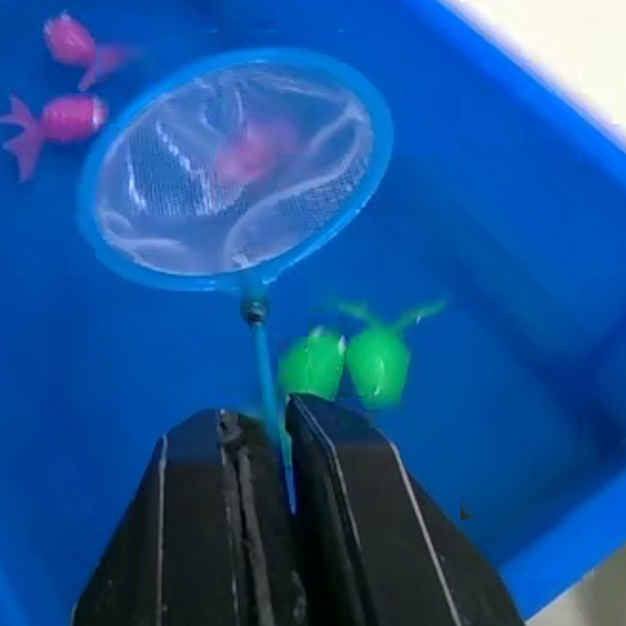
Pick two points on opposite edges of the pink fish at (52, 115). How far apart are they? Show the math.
True span ≈ 3.4 cm
Endpoints: (5, 148), (82, 95)
Apparent span = sqrt((82 - 5)^2 + (148 - 95)^2) = 93 px
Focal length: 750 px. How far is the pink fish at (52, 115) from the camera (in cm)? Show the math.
Depth = focal length * true span / apparent span = 750 * 3.4 / 93 = 27.4 cm
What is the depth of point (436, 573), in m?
0.06
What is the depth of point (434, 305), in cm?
22.9
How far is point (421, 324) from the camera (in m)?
0.23
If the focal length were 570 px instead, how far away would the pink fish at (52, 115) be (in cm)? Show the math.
Depth = focal length * true span / apparent span = 570 * 3.4 / 93 = 20.8 cm
